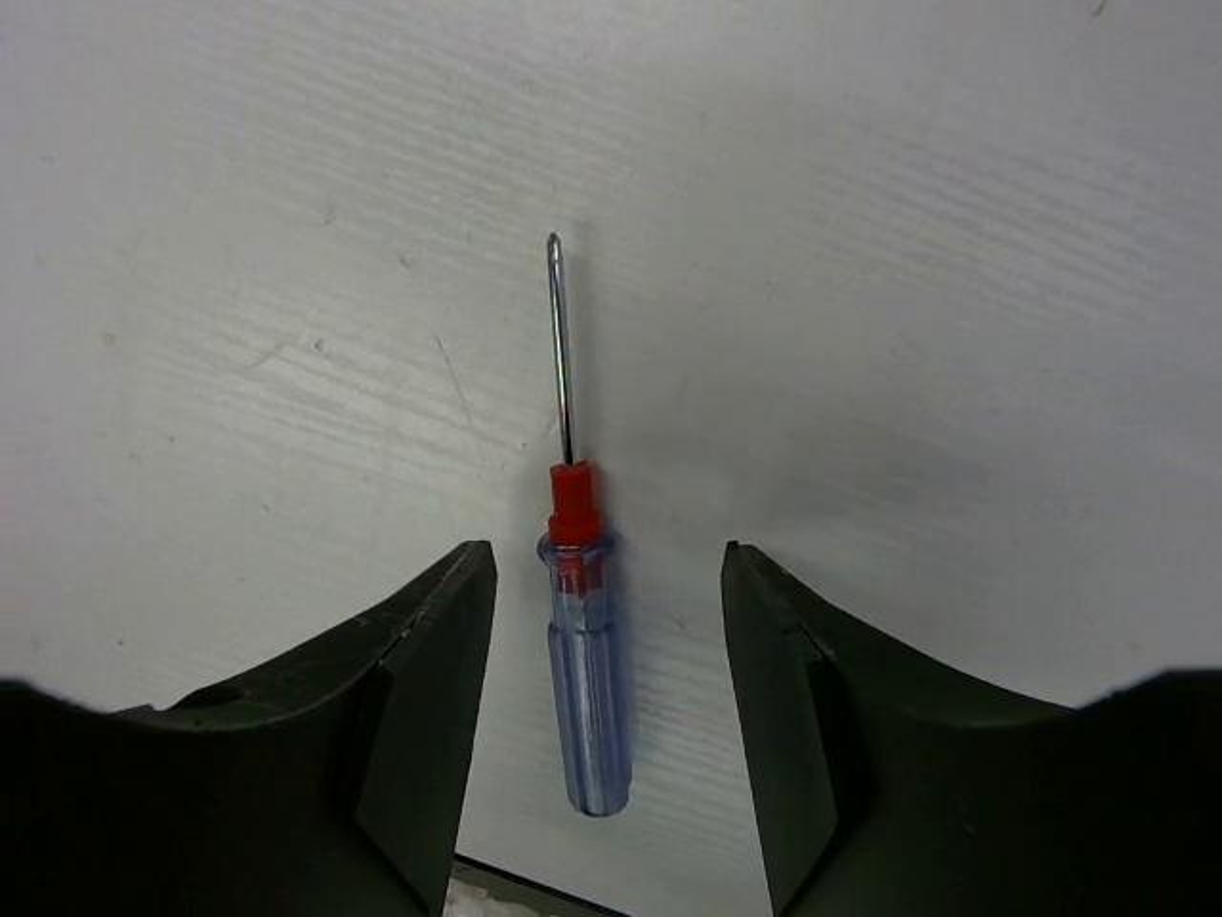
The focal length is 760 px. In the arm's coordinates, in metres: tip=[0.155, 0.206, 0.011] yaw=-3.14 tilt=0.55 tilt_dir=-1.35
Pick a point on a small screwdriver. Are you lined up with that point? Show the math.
Small screwdriver: pixel (575, 549)
Going straight down, the gripper lands at: (610, 542)
Gap right in the picture ≈ -0.007 m
Gap up in the picture ≈ -0.001 m
Picture right, in the arm's axes = (cos(yaw), sin(yaw)) = (cos(-3.14), sin(-3.14)) = (-1.000, -0.002)
Picture up, in the arm's axes = (-sin(yaw), cos(yaw)) = (0.002, -1.000)
Move = gap right × picture right + gap up × picture up = -0.007 × (-1.000, -0.002) + (-0.001) × (0.002, -1.000) = (0.007, 0.001) m
Goal = tip + move = (0.155, 0.206) + (0.007, 0.001) = (0.162, 0.207) m
Distance to move = √(0.007² + 0.001²) = 0.007 m
Lined up (within 0.02 m)? 0.007 < 0.02, so yes
